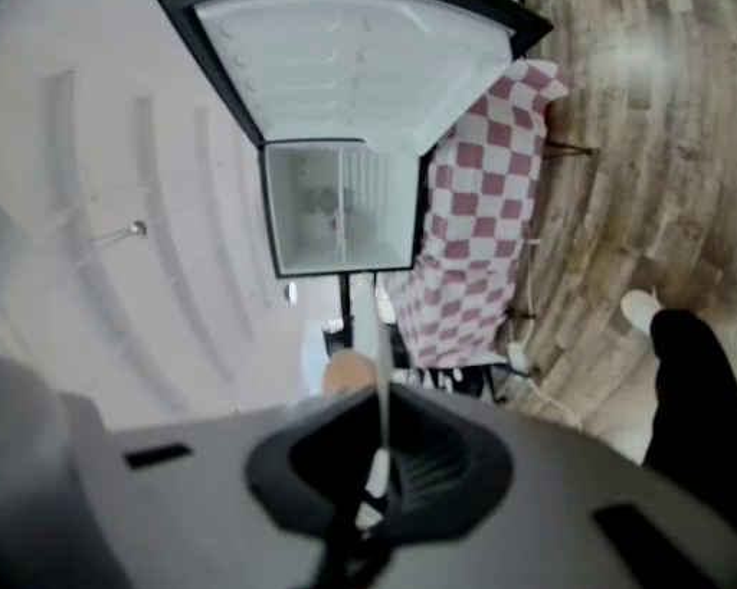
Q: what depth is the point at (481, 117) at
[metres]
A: Maybe 0.400 metres.
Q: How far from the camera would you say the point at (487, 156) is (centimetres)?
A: I'd estimate 45.6 centimetres.
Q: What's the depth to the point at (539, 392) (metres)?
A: It's roughly 0.974 metres from the lens.
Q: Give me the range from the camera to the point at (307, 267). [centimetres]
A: The point at (307, 267) sits about 66.7 centimetres away.
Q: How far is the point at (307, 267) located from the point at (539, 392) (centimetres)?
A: About 135.5 centimetres apart.
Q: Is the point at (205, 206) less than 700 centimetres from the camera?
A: Yep
